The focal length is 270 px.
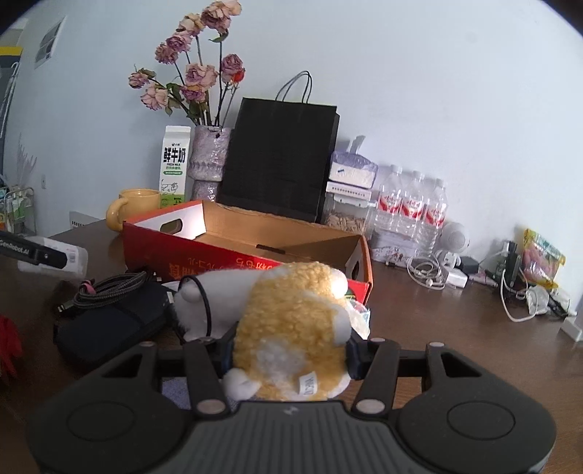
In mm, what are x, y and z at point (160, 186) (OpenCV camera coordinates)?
(-344, -201, 627)

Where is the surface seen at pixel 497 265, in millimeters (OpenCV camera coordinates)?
(585, 8, 609)

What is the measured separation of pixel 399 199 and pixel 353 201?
150mm

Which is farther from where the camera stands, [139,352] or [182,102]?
[182,102]

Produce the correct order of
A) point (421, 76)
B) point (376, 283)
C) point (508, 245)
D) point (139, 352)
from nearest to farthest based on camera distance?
point (139, 352) → point (376, 283) → point (421, 76) → point (508, 245)

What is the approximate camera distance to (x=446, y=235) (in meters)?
0.613

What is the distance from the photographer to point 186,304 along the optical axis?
0.153 meters

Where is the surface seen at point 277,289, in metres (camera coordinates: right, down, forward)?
(-0.007, 0.013, 0.130)

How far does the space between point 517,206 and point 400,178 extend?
38.5 centimetres

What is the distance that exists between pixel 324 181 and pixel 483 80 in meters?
0.582

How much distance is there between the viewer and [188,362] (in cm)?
7.7

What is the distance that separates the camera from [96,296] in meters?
0.205

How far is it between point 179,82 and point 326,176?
0.616 meters

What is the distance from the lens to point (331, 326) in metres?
0.106

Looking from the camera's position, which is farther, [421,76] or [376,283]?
[421,76]

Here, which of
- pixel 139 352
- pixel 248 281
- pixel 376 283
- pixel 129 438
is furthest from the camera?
pixel 376 283

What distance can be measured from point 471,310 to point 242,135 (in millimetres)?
644

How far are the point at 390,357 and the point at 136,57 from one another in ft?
4.029

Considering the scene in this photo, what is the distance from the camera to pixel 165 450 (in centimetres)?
3.8

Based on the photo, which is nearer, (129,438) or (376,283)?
(129,438)

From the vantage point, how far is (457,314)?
401mm

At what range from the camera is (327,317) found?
108mm

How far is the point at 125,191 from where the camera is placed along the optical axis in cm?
49.0
